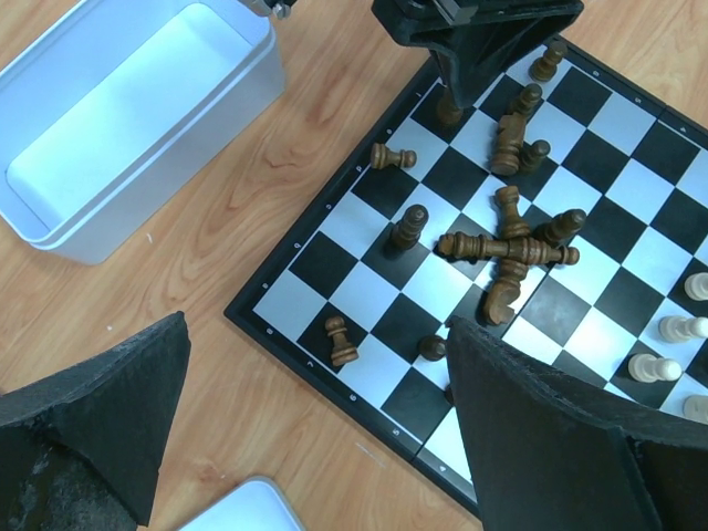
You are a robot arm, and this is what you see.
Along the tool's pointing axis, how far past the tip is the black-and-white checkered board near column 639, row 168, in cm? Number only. 15.8
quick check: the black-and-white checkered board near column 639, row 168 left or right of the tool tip right
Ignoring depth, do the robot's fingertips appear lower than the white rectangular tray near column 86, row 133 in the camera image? Yes.
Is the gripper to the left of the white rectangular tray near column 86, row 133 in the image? No.
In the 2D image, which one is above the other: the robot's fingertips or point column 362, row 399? The robot's fingertips.
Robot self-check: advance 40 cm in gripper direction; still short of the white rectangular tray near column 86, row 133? No.
